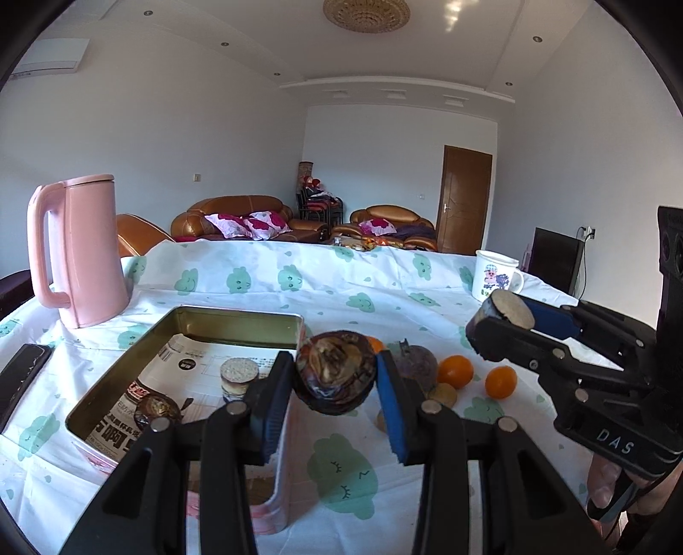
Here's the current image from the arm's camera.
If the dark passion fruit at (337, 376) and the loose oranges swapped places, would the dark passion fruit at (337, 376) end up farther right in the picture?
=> Yes.
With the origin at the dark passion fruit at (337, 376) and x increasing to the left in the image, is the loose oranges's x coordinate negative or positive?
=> Negative.
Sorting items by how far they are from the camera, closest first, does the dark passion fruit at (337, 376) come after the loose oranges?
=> No.
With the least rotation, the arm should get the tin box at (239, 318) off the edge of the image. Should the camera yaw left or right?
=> Right.
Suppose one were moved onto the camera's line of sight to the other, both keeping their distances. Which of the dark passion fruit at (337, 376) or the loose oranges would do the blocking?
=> The dark passion fruit.
